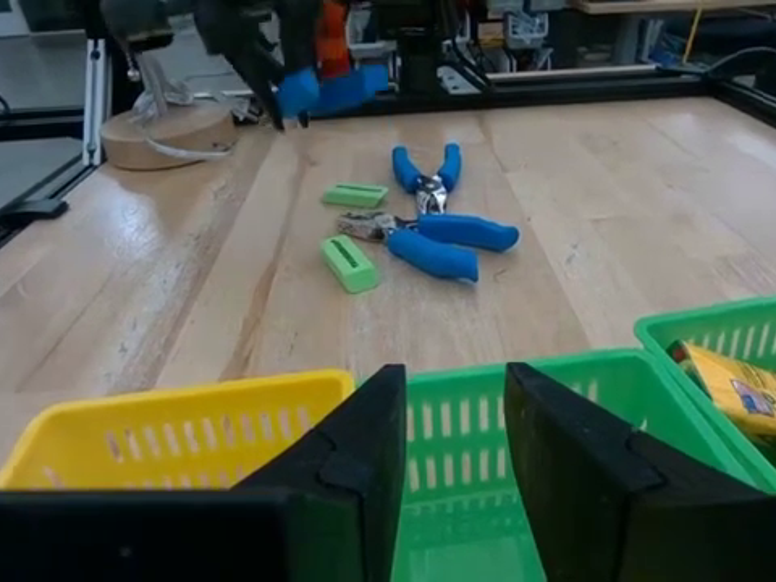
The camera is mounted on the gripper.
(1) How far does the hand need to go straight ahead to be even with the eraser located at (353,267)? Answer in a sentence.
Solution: Depth-wise, along the approach, the eraser located at (353,267) lies in front of the fingers by 9.0 inches.
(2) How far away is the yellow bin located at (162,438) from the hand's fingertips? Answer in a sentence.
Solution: The Euclidean distance from the gripper fingertips to the yellow bin located at (162,438) is 5.2 inches.
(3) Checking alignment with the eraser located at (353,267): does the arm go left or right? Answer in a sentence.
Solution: Relative to the end effector, the eraser located at (353,267) falls on the left.
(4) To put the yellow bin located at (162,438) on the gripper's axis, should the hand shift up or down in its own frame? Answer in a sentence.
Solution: In gripper coordinates, the vertical direction toward the yellow bin located at (162,438) is down.
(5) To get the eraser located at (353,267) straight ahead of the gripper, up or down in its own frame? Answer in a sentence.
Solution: In the gripper's own frame, pointing straight at the eraser located at (353,267) requires the gripper to move down.
